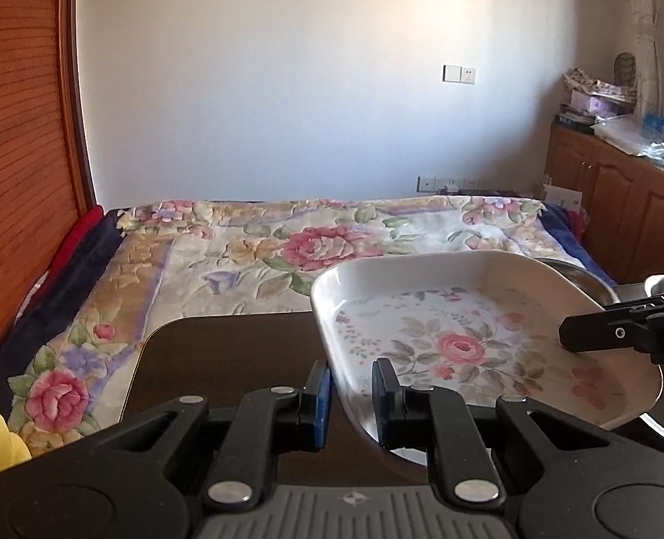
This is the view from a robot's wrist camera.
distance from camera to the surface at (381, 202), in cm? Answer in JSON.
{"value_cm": 140}

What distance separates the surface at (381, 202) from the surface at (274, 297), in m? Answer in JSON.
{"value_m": 0.63}

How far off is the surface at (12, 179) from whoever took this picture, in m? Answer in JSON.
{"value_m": 0.70}

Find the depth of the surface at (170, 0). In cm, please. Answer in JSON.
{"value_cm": 156}

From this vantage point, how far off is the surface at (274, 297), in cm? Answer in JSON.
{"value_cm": 93}

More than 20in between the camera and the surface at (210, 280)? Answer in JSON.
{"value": true}

